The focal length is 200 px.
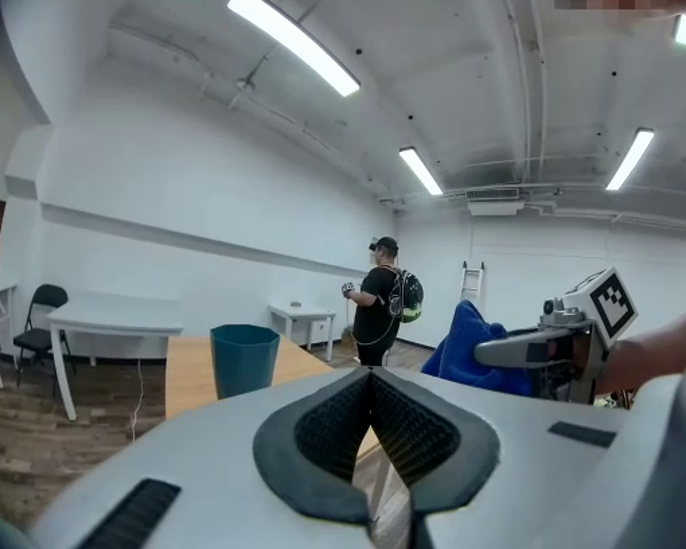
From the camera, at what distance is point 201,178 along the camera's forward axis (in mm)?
2049

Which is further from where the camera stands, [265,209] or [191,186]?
[265,209]

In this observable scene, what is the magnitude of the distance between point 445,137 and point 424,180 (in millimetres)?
766

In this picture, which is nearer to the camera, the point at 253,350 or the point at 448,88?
the point at 253,350

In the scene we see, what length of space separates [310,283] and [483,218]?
369.6 centimetres

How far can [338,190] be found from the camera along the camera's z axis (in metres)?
3.554

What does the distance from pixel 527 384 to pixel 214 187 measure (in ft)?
9.576

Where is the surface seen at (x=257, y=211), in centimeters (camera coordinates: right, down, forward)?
(-115.6, -82.8, 260.8)

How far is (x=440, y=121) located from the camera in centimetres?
219.8

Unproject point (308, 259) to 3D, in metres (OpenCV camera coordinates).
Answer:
(-0.553, -0.247, 3.271)

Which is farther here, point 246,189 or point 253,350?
point 246,189

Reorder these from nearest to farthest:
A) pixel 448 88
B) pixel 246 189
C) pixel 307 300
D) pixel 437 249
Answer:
pixel 448 88 → pixel 246 189 → pixel 307 300 → pixel 437 249

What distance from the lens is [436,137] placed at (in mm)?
2519

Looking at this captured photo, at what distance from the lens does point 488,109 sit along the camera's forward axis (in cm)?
171.6

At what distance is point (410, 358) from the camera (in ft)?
11.398

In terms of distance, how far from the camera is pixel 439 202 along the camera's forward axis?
417.0cm

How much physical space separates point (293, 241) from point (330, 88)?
6.968 feet

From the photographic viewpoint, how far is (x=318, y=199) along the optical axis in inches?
129.06

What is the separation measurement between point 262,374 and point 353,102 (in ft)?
9.640

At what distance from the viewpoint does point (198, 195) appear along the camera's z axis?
2.066 m

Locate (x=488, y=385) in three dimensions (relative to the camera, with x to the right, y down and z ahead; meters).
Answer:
(0.145, 0.115, 0.161)

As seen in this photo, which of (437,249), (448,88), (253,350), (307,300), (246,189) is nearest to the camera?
(253,350)

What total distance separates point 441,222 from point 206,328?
15.485 ft
